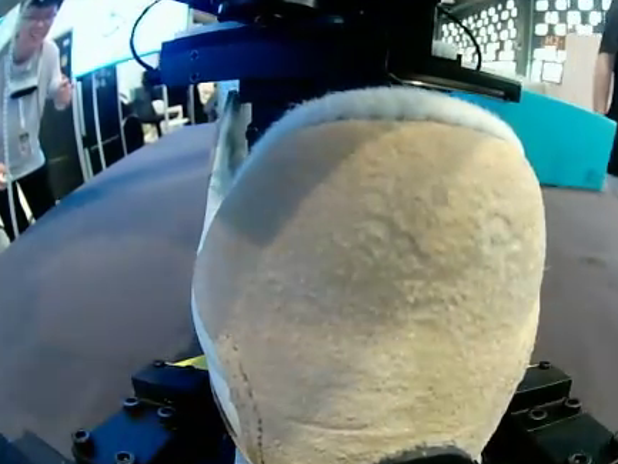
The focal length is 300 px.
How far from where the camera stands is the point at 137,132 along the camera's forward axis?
9.642ft

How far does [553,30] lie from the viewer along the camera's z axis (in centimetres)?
327.1

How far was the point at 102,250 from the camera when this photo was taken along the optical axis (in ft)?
0.757

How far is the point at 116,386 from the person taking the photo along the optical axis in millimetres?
116

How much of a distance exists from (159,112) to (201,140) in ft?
10.837

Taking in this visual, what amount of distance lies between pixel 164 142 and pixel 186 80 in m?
0.672

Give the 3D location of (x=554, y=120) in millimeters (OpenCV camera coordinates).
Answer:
(344, -167, 303)

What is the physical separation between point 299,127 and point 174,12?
2.125 meters

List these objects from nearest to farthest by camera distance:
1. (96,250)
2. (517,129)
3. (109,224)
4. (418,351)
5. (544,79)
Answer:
(418,351), (96,250), (109,224), (517,129), (544,79)

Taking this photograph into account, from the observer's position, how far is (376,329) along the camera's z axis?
4.6 cm

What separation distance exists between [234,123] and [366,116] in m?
0.068

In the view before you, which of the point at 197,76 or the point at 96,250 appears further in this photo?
the point at 96,250

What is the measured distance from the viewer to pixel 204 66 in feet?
0.268

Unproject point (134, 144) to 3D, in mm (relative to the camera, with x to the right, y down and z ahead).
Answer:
(-2026, -984, 2931)

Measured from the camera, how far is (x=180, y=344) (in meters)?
0.144

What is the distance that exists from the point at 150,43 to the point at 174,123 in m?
1.866

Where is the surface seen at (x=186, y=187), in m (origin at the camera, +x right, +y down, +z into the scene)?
(-0.156, -0.055, 0.355)

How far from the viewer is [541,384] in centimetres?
5.3

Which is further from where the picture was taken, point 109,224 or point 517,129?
point 517,129

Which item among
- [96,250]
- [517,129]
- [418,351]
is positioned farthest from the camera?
[517,129]

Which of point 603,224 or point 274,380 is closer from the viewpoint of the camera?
point 274,380

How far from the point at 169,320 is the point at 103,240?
0.504 feet

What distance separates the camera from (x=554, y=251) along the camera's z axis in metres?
0.202
